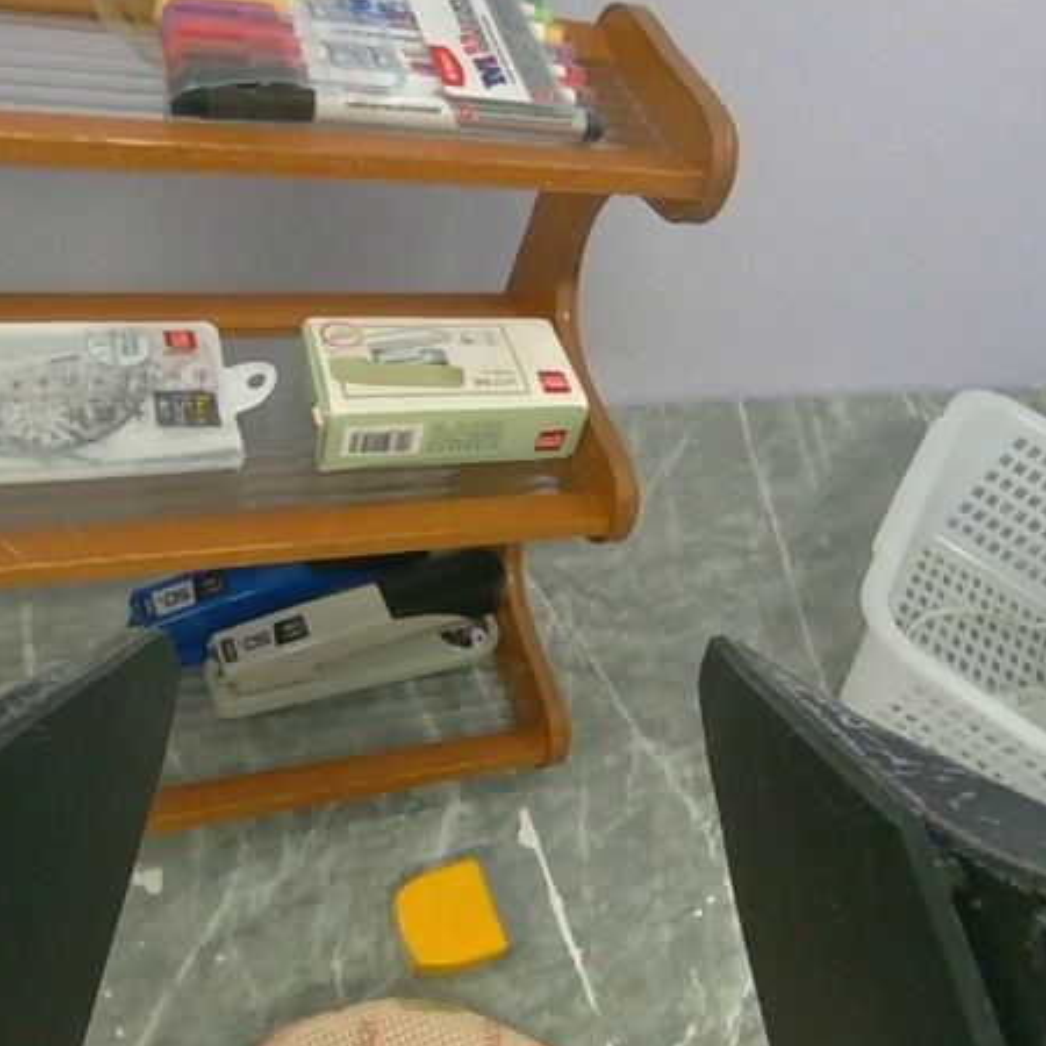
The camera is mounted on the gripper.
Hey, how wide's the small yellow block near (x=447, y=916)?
4.4 centimeters
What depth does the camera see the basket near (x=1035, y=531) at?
66.9 centimeters
